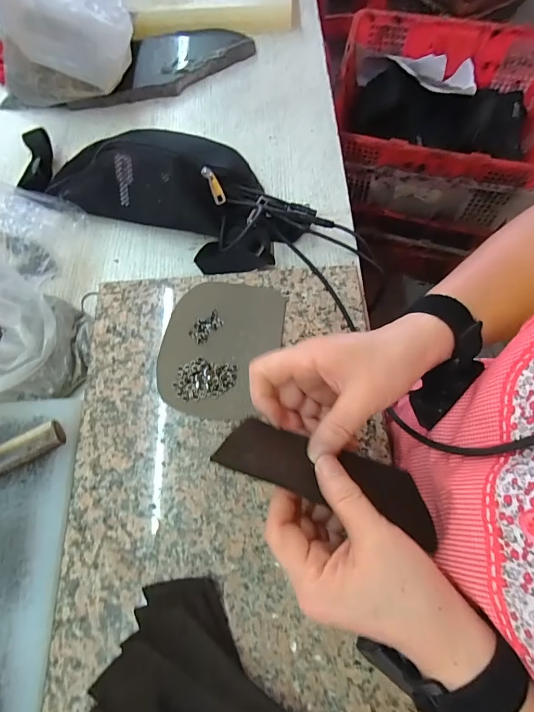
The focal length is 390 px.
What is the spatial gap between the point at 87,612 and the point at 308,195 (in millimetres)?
515

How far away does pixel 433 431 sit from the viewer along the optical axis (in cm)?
29.1

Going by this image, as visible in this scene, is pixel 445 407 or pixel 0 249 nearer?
pixel 445 407

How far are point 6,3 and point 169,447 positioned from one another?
0.595m

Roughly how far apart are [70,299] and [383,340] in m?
0.387

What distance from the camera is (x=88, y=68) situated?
0.536 metres

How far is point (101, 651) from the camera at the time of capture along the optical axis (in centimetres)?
30.7

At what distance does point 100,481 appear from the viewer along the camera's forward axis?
14.08 inches

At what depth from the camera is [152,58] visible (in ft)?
2.169

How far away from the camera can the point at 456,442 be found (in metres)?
0.263

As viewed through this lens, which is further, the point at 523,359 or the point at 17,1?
the point at 17,1

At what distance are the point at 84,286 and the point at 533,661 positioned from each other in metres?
0.510

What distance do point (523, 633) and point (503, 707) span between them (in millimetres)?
45

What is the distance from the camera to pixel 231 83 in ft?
2.058

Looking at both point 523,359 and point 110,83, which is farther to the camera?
point 110,83

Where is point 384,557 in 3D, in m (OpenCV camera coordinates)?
(0.064, 0.110, 0.213)

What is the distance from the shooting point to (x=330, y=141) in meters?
0.565

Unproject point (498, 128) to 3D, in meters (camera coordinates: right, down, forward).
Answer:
(0.522, -0.513, 0.877)

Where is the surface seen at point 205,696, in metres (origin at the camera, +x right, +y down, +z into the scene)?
(-0.044, 0.240, 0.275)

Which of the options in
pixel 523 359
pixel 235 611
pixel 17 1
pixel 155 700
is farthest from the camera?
pixel 17 1

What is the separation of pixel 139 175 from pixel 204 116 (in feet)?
0.715

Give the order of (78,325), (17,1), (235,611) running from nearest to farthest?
(235,611)
(78,325)
(17,1)

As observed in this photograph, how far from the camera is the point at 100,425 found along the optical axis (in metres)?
0.379
